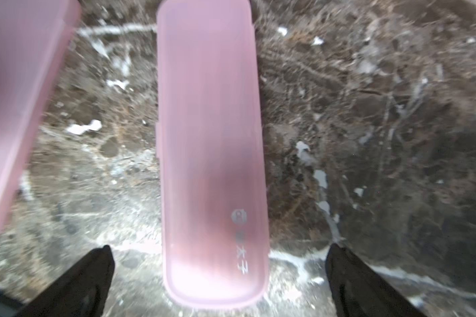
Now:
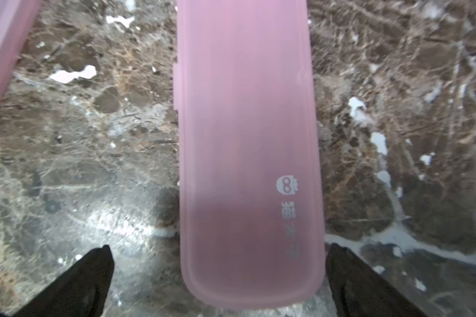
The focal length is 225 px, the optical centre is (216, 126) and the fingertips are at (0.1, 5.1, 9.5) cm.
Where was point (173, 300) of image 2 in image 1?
[160, 301]
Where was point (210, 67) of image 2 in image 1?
[185, 121]
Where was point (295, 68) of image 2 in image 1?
[247, 123]
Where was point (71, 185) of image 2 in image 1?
[84, 213]
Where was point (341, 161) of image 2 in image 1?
[289, 193]
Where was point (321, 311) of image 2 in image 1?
[273, 312]
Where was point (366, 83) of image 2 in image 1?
[310, 129]
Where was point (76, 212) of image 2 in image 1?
[89, 233]
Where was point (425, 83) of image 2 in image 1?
[359, 128]
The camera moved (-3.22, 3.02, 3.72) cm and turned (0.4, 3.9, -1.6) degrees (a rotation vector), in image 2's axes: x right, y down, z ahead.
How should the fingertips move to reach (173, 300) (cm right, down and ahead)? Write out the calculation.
In image 1: (160, 301)
Lens distortion: small
Without the rotation = (160, 301) rotated by (-0.4, -3.9, 1.6) degrees = (138, 305)
Disparity in x = 138 − 173 = -35 px
Pixels from centre = 138 − 216 = -78 px
Depth = (focal length × move right − pixels from centre × move ahead) / disparity = (225 × (-3.22) − (-78) × 3.72) / (-35) = (-724.5 − (-290.16)) / (-35) = -434.34 / (-35) = 12.4 cm
Right of the camera ≈ -2.4 cm
Down from the camera ≈ 8.9 cm
From the fingertips = (right, down, depth) − fingertips = (-2.4, 8.9, 12.4) − (0.1, 5.1, 9.5) = (-2.5, 3.8, 2.9) cm
Between the fingers? no
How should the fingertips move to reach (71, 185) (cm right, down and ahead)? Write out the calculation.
In image 1: (84, 213)
Lens distortion: small, but non-square pixels can throw off triangulation
Estimated depth ≈ 13.8 cm
Right of the camera ≈ -8.9 cm
Down from the camera ≈ 3.4 cm
From the fingertips = (right, down, depth) − fingertips = (-8.9, 3.4, 13.8) − (0.1, 5.1, 9.5) = (-9.0, -1.7, 4.3) cm
Between the fingers? no
